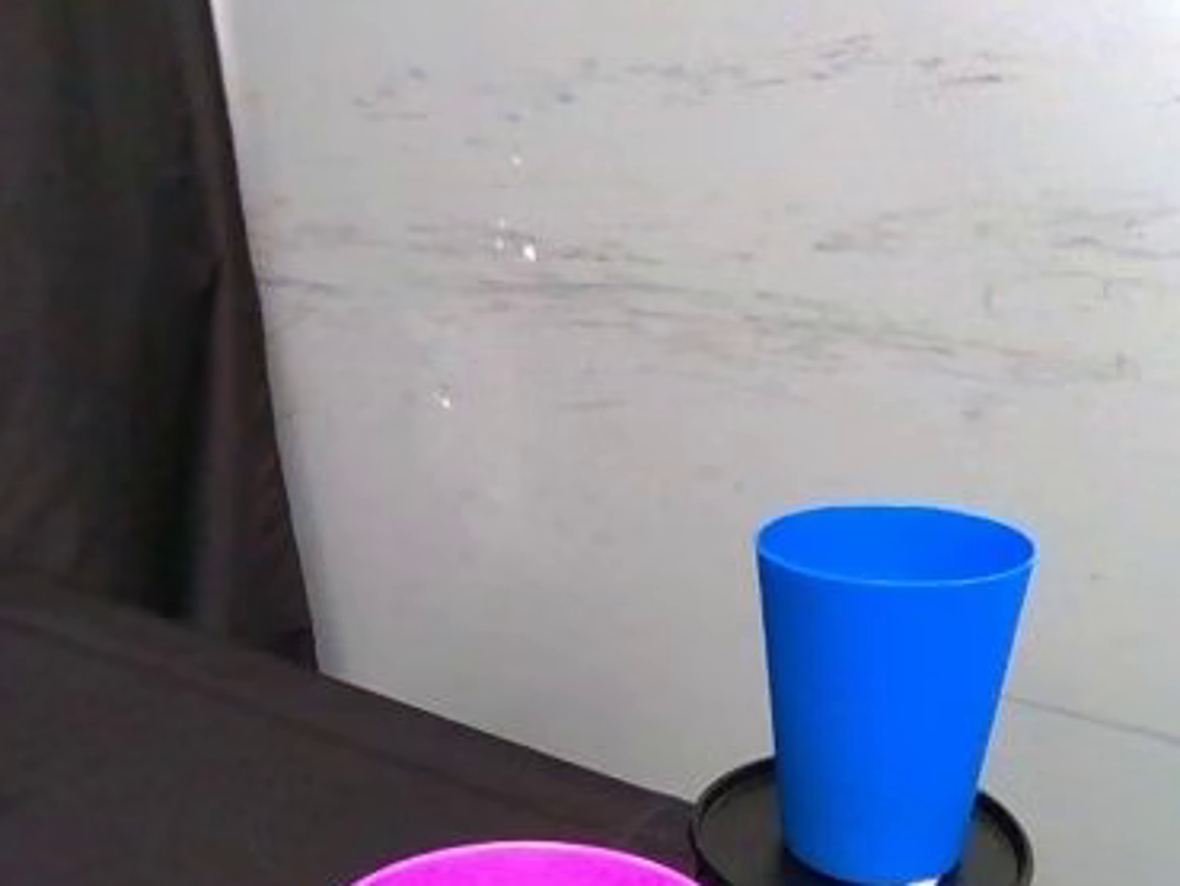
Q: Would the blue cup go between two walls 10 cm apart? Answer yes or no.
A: Yes.
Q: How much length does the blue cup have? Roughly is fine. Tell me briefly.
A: Maybe 10 cm.
